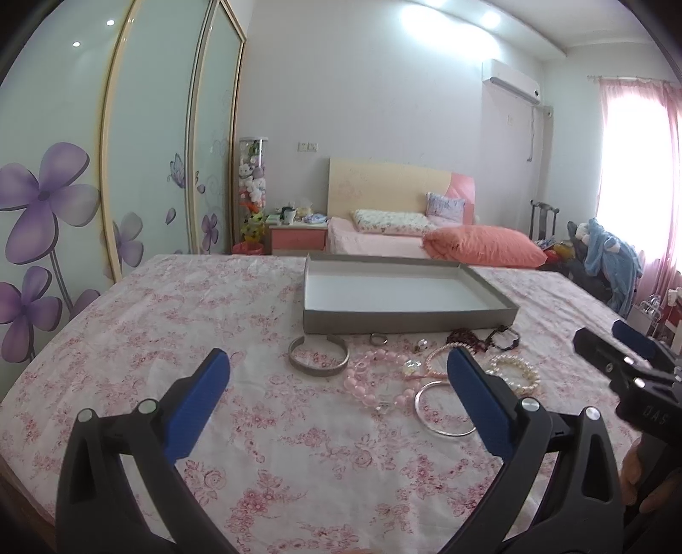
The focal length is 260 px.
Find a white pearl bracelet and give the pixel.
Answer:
(514, 373)

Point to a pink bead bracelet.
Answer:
[375,383]

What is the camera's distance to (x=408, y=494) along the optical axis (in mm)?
136

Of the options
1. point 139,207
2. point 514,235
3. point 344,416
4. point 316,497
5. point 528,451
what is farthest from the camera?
point 514,235

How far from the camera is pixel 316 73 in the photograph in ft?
5.971

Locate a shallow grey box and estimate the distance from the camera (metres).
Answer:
(408, 318), 0.316 metres

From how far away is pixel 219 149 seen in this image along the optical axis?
1.713 meters

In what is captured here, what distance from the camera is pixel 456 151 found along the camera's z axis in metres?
2.235

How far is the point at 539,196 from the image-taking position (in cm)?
244.6

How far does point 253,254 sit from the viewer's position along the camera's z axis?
1.973 m

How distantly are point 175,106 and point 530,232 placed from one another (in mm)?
3169

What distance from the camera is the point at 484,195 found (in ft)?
8.021

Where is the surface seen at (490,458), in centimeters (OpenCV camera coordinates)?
(12.8, 15.3, 15.5)

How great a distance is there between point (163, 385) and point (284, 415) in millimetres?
130

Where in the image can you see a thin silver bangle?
(443, 416)

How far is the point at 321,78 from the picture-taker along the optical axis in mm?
1848

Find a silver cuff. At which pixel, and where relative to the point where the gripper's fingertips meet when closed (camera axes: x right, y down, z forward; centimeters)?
[319,364], offset (-2.2, 5.6, 13.7)

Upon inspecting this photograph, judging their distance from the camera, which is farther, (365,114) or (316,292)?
(365,114)

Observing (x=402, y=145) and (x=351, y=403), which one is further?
(x=402, y=145)

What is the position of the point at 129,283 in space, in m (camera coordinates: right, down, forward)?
(-0.405, 0.009, 0.385)

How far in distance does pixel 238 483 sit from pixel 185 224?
156.6cm

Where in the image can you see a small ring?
[377,338]

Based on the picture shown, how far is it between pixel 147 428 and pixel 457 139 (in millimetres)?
2850
